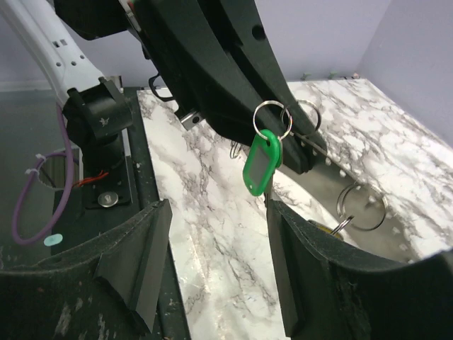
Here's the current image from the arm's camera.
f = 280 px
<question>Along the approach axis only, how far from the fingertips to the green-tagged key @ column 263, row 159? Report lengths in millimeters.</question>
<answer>27 mm.</answer>
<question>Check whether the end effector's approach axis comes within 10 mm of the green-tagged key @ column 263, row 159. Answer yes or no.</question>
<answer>No.</answer>
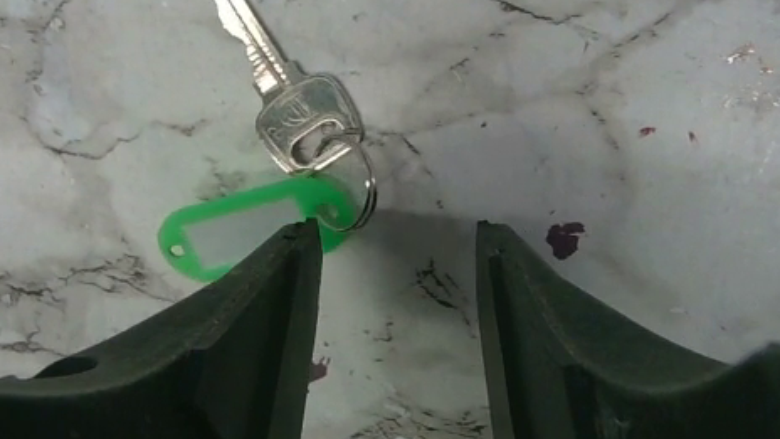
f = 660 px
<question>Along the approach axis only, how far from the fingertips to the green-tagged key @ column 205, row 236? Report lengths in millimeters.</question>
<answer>16 mm.</answer>
